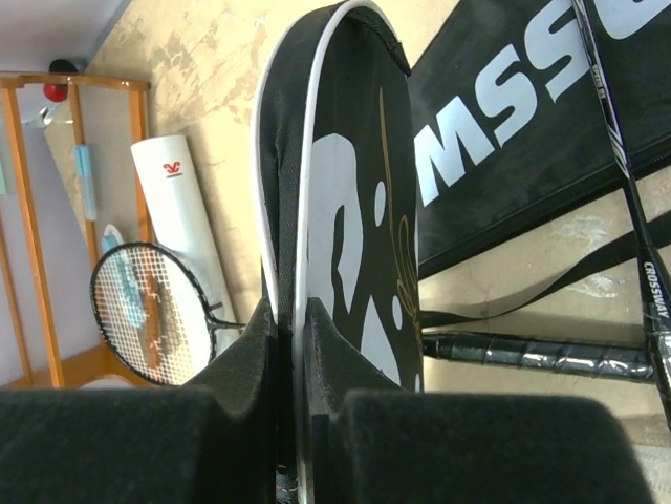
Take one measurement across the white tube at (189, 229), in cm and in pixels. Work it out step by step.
Physical size ≈ 6.2 cm
Opposite edges: (157, 239), (209, 224)
Size in pixels = sqrt((209 - 157)^2 + (239 - 224)^2) = 54 px
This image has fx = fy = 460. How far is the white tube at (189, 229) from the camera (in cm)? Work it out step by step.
Distance = focal length * physical size / size in pixels = 460 * 6.2 / 54 = 52.8 cm
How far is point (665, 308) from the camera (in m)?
0.256
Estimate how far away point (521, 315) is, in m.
0.353
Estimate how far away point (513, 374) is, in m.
0.370
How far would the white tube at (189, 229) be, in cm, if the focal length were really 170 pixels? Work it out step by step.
Distance = focal length * physical size / size in pixels = 170 * 6.2 / 54 = 19.5 cm
